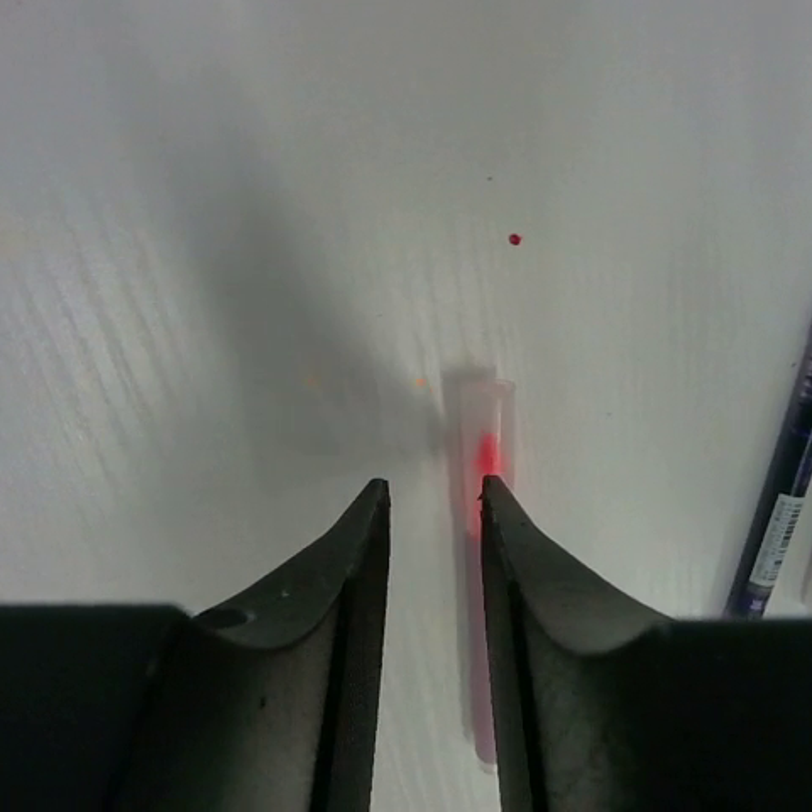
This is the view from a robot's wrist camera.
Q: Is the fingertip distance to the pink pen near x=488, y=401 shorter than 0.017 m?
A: No.
